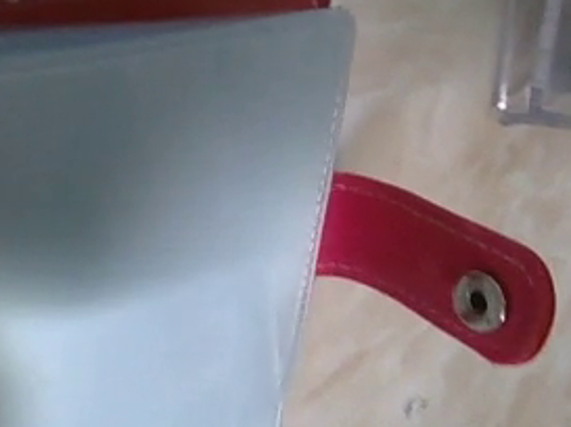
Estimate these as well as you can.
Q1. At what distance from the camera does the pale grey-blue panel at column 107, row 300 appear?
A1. 0.098m

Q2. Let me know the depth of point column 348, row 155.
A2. 0.158m

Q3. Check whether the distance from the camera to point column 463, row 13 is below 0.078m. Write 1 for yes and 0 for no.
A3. 0

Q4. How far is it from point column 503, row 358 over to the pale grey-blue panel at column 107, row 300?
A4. 0.071m

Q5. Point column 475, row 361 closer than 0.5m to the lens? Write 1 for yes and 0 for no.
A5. 1

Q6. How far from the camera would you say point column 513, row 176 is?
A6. 0.217m

